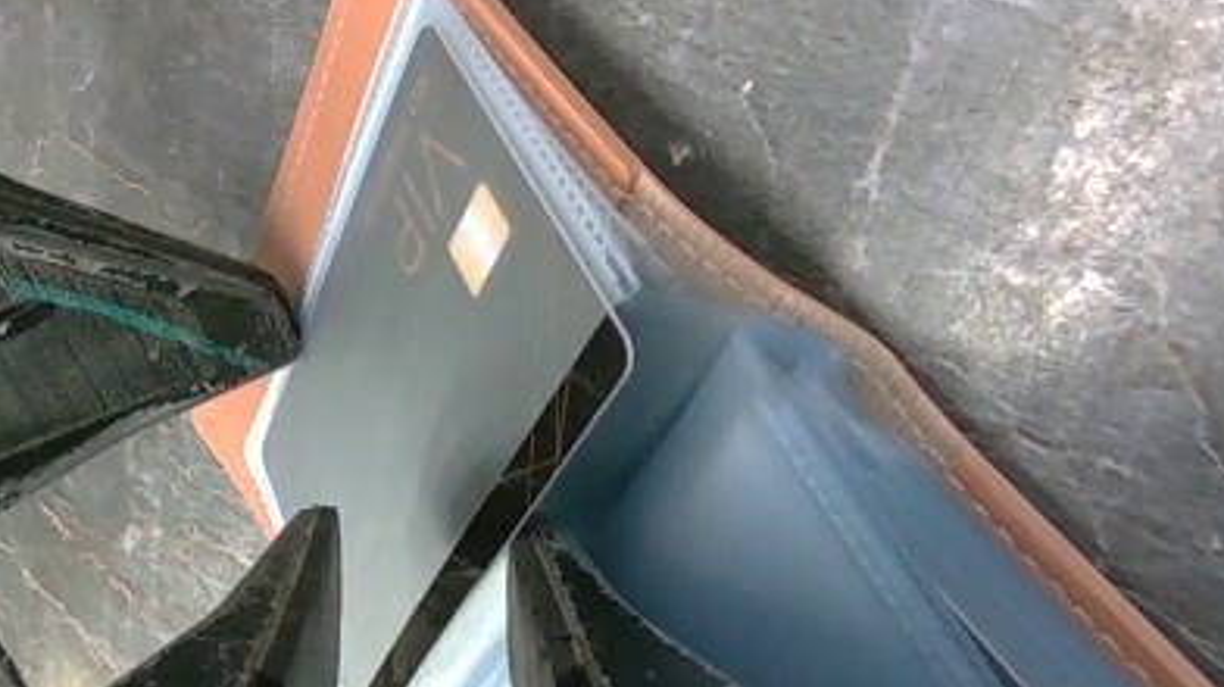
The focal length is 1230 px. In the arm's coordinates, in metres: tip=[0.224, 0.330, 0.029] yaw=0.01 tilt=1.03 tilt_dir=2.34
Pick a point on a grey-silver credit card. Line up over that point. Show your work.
Grey-silver credit card: pixel (466, 351)
Where the gripper would land: (443, 532)
Gap right in the picture ≈ 0.003 m
Gap up in the picture ≈ 0.023 m
Picture right, in the arm's axes = (cos(yaw), sin(yaw)) = (cos(0.01), sin(0.01)) = (1.000, 0.010)
Picture up, in the arm's axes = (-sin(yaw), cos(yaw)) = (-0.010, 1.000)
Move = gap right × picture right + gap up × picture up = 0.003 × (1.000, 0.010) + 0.023 × (-0.010, 1.000) = (0.003, 0.023) m
New position = tip + move = (0.224, 0.330) + (0.003, 0.023) = (0.227, 0.353) m
Length of the move = √(0.003² + 0.023²) = 0.023 m
Lined up before moving (within 0.02 m)? 0.023 ≥ 0.02, so no
